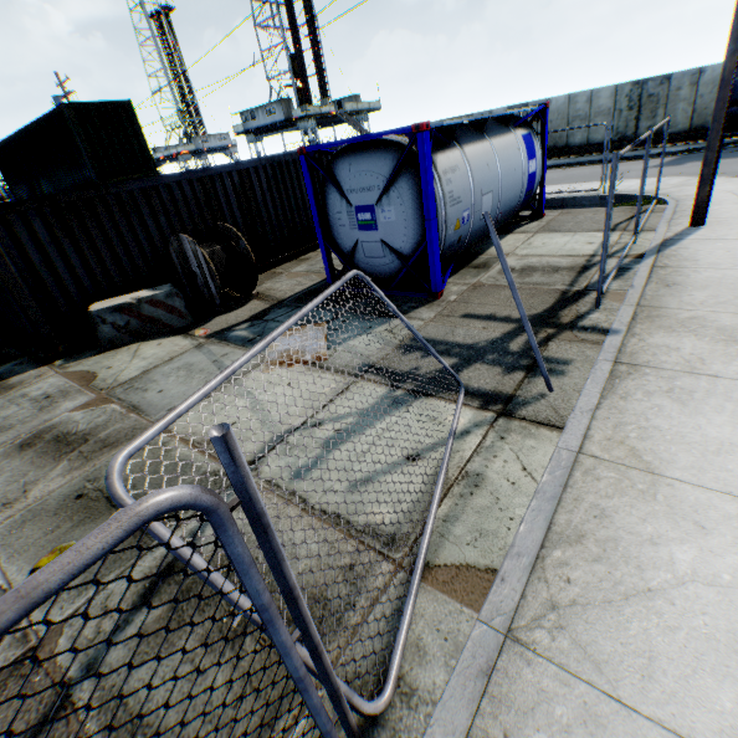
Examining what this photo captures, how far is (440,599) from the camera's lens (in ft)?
9.35

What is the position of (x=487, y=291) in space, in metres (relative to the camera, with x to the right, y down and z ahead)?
(2.32, -1.53, 7.69)

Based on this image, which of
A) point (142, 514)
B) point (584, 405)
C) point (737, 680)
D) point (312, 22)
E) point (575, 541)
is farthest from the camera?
point (312, 22)

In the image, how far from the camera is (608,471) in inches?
140

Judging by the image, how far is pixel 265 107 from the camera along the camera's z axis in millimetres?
41328

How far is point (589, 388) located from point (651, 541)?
6.60ft

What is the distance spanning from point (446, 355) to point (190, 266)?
6.44 m

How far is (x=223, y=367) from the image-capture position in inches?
266

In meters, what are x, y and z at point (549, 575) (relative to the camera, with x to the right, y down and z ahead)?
(1.29, 1.47, 2.86)

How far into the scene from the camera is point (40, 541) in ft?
13.1

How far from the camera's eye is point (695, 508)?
3103mm

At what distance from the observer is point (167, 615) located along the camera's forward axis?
10.2ft

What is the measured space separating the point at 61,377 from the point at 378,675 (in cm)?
793

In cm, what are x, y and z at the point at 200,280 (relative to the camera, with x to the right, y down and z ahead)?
(-380, -203, 899)

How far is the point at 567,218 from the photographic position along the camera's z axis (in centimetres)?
1159

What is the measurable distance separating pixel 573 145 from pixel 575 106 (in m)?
2.12

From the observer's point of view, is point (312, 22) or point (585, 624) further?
point (312, 22)

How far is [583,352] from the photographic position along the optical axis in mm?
5273

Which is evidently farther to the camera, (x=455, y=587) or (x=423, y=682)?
(x=455, y=587)

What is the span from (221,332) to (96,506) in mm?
4483

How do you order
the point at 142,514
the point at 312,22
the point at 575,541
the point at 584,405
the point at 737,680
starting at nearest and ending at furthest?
the point at 142,514 < the point at 737,680 < the point at 575,541 < the point at 584,405 < the point at 312,22

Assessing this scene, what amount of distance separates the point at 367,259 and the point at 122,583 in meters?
6.83

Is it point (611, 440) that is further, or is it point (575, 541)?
point (611, 440)
